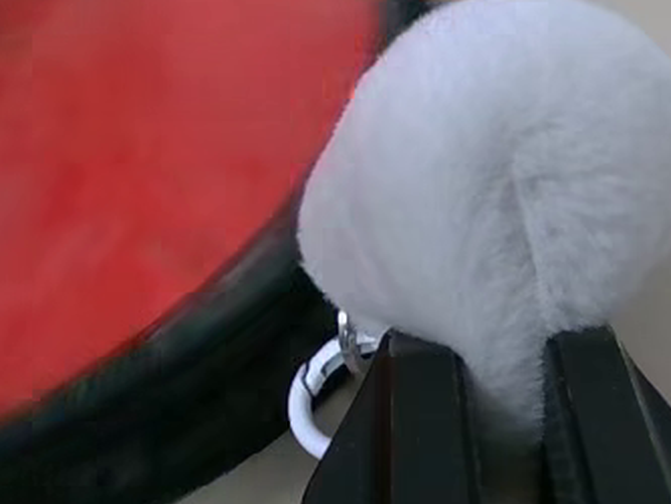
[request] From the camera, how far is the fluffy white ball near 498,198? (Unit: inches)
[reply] Its depth is about 3.0 inches.
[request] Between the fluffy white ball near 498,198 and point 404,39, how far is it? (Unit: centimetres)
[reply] About 2.1 centimetres.
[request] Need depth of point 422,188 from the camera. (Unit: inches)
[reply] 3.1 inches, roughly.
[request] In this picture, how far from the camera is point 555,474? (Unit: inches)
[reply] Approximately 2.7 inches.
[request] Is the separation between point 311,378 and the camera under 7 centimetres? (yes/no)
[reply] No.
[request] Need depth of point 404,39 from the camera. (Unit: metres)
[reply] Estimated at 0.085 metres.
